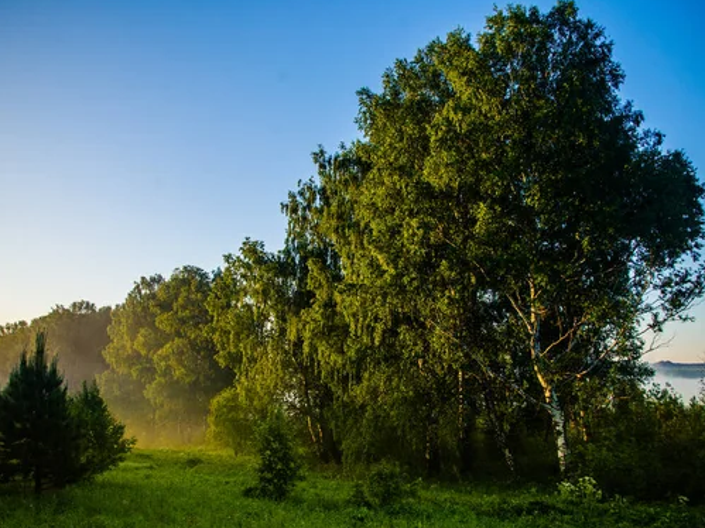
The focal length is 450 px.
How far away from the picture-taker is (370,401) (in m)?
23.6

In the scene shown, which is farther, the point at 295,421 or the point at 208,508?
the point at 295,421

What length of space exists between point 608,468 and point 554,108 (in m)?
14.5

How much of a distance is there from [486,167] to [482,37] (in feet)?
20.5

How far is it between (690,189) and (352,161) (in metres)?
16.9

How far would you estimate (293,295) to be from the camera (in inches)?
1106

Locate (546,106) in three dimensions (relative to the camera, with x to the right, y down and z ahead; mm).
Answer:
(7948, -6499, 18800)

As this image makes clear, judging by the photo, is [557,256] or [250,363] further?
[250,363]

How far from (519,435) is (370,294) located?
41.8 feet

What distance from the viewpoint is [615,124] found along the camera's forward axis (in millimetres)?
21549

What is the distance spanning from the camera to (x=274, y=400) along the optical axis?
1095 inches

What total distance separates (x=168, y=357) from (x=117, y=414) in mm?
16853

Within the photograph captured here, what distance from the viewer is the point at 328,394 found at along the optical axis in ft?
93.1

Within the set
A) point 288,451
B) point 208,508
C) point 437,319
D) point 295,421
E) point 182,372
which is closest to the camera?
point 208,508

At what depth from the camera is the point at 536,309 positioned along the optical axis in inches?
790

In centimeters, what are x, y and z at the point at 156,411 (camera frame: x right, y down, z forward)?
(-2537, 1905, 5640)

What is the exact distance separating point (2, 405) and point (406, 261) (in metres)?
17.0

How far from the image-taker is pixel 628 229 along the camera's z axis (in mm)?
20100

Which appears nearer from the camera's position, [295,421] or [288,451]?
[288,451]

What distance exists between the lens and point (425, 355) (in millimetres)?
23557

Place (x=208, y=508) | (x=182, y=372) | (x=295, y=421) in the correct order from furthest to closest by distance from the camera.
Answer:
(x=182, y=372), (x=295, y=421), (x=208, y=508)

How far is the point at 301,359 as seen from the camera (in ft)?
91.2

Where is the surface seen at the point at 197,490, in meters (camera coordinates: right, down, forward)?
(-6.54, 9.52, 18.48)
